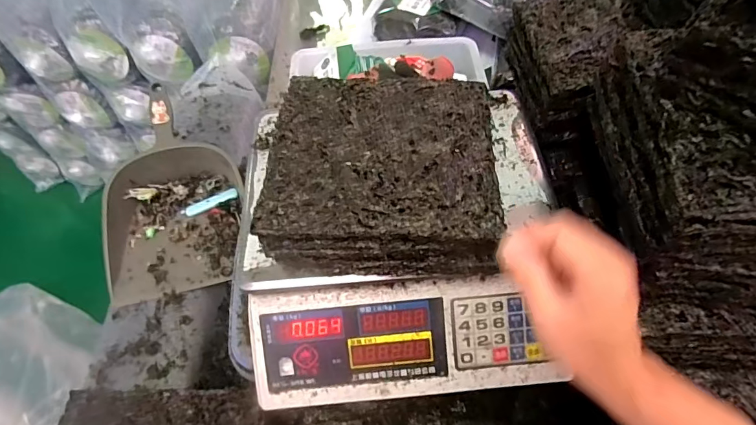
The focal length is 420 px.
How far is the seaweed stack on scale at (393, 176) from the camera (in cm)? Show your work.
Opposite edges: (250, 224), (505, 224)
Real span: about 24.3 cm
Span in the image = 505 - 250 = 255 px
Distance from the camera = focal length * real span / span in the image = 420 * 24.3 / 255 = 40.0 cm
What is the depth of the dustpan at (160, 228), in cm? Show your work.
Opposite edges: (156, 84), (156, 298)
Real span: about 33.7 cm
Span in the image = 298 - 84 = 214 px
Distance from the camera = focal length * real span / span in the image = 420 * 33.7 / 214 = 66.1 cm
